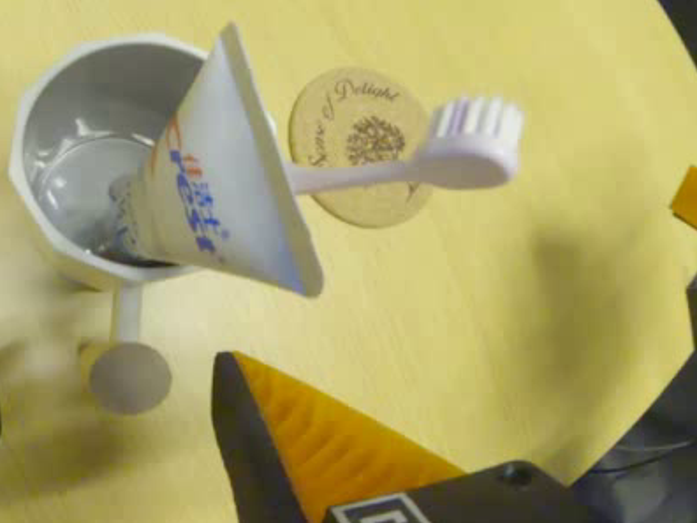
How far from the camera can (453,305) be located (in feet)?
1.06

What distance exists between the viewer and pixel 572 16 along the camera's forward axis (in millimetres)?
448

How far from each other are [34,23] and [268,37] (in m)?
0.13

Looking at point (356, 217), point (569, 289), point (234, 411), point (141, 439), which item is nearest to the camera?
point (234, 411)

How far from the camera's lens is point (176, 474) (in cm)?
24.2

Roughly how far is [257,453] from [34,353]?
0.15 meters

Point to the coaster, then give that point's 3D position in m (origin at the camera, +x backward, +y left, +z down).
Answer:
[359,122], at (-0.305, -0.008, -0.085)

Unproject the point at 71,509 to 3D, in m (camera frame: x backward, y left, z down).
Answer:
(-0.218, 0.108, 0.138)

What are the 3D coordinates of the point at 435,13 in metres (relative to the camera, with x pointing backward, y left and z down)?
(-0.358, -0.073, -0.184)

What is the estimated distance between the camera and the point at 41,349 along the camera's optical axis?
0.716 ft

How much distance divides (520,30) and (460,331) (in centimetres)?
25.9

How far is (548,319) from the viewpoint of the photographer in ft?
1.20

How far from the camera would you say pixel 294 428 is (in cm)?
12.7

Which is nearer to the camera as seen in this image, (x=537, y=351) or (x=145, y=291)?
(x=145, y=291)

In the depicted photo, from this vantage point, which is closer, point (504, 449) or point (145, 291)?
point (145, 291)

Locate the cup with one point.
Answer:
(83,152)

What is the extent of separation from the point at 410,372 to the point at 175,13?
10.09 inches

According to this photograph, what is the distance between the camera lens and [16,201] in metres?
0.22

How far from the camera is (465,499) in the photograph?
9.1 centimetres
